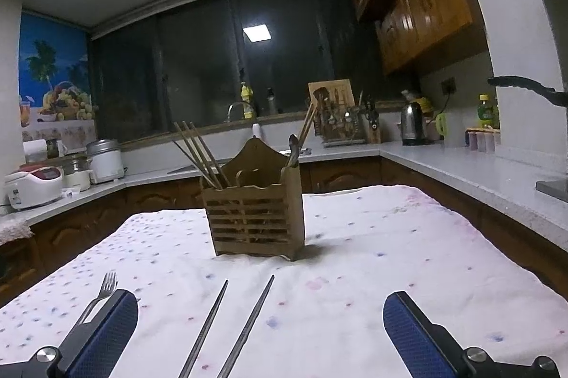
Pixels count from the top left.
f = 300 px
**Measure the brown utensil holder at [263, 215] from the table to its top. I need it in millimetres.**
About 154 mm

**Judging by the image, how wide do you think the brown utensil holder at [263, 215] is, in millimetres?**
About 157 mm

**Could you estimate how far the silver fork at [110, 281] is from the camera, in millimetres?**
About 427 mm

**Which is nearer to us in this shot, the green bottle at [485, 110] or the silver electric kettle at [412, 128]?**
The green bottle

